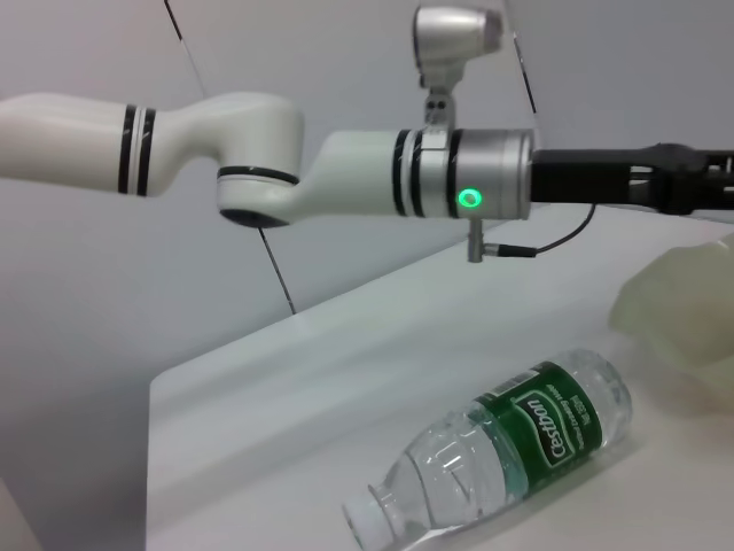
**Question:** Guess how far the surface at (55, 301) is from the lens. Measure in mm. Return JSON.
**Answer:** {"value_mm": 804}

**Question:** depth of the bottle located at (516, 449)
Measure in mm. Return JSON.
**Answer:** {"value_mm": 382}

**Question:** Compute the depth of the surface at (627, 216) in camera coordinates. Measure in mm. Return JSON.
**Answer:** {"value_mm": 813}

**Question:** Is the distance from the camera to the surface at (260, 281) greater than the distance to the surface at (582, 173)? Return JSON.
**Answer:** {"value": true}

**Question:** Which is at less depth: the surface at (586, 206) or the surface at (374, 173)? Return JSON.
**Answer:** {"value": "surface at (374, 173)"}

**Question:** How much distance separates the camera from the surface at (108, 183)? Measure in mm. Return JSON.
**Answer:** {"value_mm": 467}

